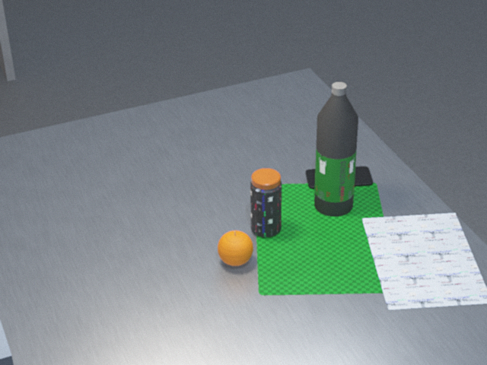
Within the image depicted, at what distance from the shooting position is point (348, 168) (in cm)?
214.0

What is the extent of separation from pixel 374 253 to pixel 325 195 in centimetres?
17.7

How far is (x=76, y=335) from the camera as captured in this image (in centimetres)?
191.2

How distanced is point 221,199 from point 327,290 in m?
0.385

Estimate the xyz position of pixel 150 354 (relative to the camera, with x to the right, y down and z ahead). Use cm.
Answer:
(-17.6, 32.5, 186.8)

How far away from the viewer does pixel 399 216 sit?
7.232 feet

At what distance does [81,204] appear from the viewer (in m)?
2.258

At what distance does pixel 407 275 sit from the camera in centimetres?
204.1

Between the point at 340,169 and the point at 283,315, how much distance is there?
366 mm

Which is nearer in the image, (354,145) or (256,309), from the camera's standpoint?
(256,309)

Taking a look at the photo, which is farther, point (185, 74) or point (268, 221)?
point (185, 74)

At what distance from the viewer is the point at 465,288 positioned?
6.580 feet

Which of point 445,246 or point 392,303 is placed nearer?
point 392,303

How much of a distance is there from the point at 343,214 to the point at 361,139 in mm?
319

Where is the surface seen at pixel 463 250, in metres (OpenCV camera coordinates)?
(0.467, 0.145, 2.104)

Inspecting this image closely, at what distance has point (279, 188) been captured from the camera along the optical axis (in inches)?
82.10

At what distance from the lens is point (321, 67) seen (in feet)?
15.477

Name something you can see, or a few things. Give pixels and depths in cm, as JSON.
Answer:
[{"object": "bottle", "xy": [335, 154], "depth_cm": 211.0}]
